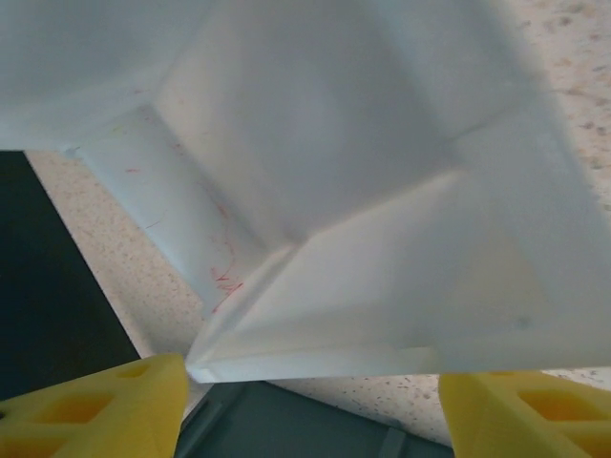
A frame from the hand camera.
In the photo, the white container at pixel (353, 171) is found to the right of the gripper.
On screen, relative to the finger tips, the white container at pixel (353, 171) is higher.
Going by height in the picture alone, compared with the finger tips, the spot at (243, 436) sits lower.
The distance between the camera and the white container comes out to 15 centimeters.
